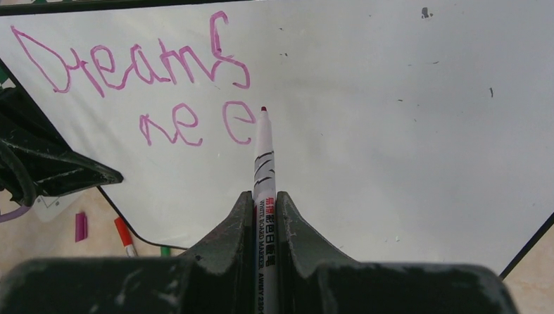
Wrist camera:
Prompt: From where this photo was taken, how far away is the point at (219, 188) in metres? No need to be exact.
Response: 0.29 meters

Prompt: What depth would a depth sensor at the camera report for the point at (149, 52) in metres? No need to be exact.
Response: 0.20 meters

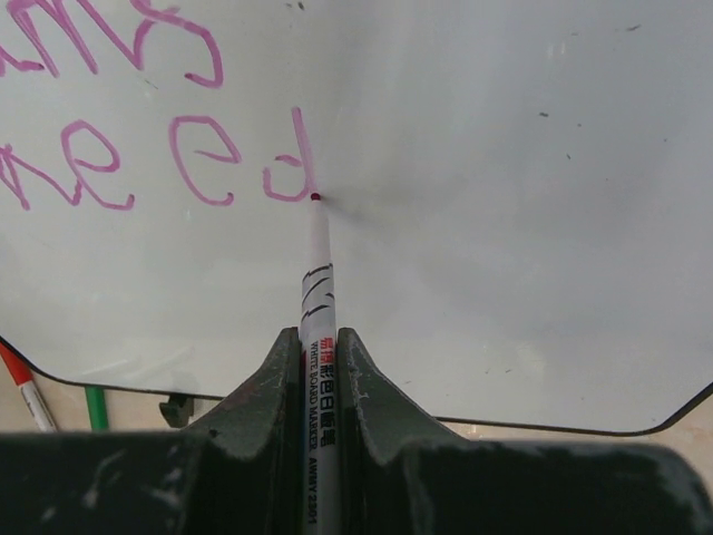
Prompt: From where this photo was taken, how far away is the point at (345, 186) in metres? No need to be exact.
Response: 0.17 meters

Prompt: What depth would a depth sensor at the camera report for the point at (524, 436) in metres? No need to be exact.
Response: 0.34 meters

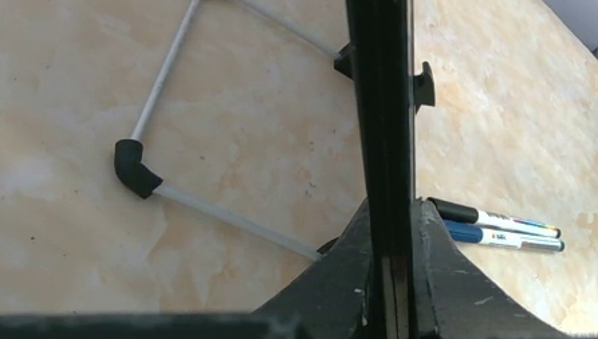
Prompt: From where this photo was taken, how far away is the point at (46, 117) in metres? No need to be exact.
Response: 0.25 meters

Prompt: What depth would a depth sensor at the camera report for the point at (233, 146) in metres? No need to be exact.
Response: 0.29 meters

